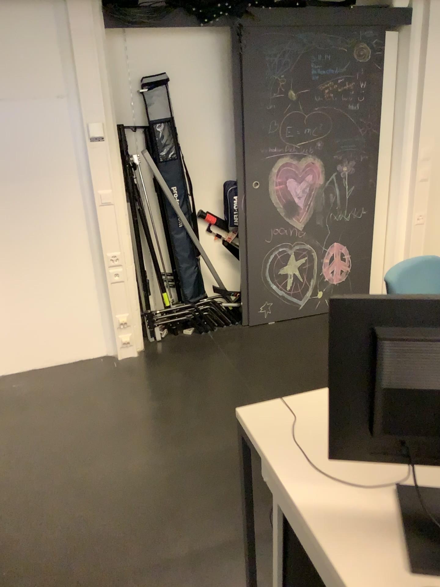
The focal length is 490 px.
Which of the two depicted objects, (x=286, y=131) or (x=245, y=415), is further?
(x=286, y=131)

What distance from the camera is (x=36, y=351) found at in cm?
321

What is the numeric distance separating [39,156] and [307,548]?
2564 mm

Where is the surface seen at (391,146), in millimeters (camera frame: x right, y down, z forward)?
(1253, -1016, 3525)

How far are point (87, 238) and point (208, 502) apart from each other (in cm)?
177

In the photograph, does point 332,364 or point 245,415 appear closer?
point 332,364

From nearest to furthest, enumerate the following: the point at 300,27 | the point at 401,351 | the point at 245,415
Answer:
1. the point at 401,351
2. the point at 245,415
3. the point at 300,27

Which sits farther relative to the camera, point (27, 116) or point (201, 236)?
point (201, 236)

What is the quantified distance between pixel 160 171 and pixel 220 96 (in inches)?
27.2

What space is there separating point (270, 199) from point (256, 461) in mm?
2098

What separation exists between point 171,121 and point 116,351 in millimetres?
1595

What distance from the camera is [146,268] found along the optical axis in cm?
337

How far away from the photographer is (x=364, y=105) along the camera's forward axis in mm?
3381

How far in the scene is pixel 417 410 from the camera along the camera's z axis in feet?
2.91

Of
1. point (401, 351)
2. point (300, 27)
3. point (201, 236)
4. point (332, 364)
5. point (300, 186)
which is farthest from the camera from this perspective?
point (201, 236)

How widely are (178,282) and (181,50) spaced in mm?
1566

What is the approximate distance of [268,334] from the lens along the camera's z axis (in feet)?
11.6

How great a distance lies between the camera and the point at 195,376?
3043 mm

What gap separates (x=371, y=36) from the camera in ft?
10.6

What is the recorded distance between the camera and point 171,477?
7.23 ft

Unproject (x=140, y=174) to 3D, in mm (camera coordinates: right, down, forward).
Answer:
(-523, -745, 3213)

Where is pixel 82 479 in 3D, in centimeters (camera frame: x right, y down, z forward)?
(-62, 88, 222)

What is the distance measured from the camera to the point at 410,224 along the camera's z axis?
3730mm
